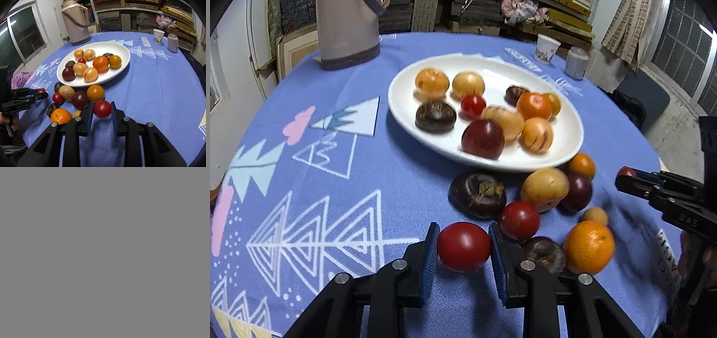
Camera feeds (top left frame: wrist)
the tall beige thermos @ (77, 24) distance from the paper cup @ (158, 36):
48.8 cm
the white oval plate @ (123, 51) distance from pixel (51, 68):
36.5 cm
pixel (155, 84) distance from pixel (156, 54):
18.3 cm
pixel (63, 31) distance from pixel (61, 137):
179.3 cm
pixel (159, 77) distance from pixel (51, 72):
42.9 cm
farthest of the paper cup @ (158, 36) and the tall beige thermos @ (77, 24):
the tall beige thermos
